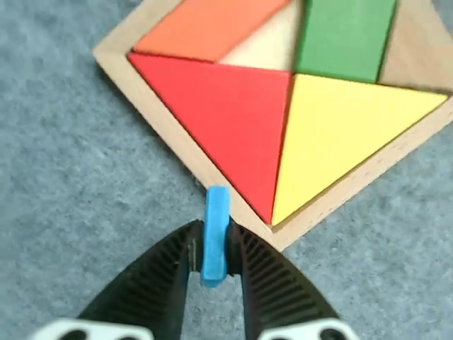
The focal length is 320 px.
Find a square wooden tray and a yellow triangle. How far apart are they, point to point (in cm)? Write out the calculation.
Square wooden tray: pixel (419, 58), depth ≈ 13.6 cm
Yellow triangle: pixel (342, 120), depth ≈ 14.1 cm
Offset in the image plane ≈ 4.1 cm
Depth offset = 14.1 − 13.6 = 0.5 cm
Straight-line distance = √(offset in the image plane² + depth offset²) = √(4.1² + 0.5²) = 4.1 cm
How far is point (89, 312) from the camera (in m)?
0.079
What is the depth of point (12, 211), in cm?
15.4
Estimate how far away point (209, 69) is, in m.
0.135
